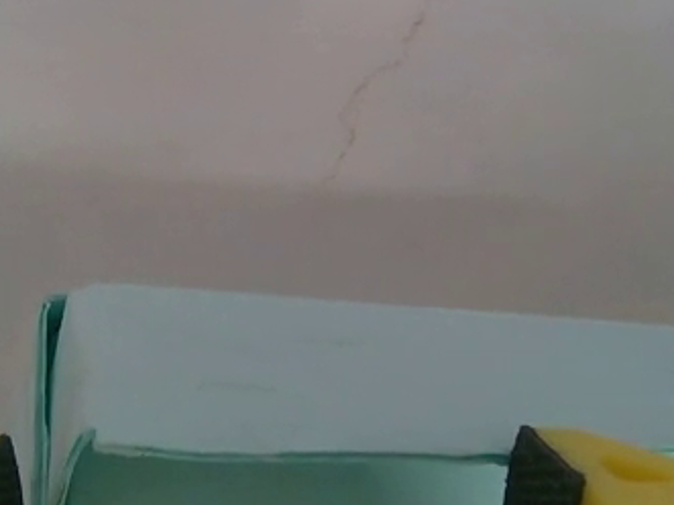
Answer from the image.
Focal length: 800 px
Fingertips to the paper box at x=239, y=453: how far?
0.7 centimeters
